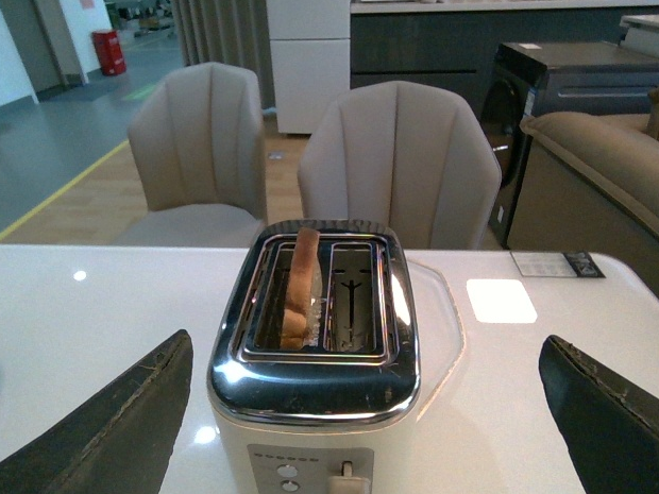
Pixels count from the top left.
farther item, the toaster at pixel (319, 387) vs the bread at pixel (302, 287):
the bread
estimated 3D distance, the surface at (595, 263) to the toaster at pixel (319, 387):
627 millimetres
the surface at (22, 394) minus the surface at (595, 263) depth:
-199 millimetres
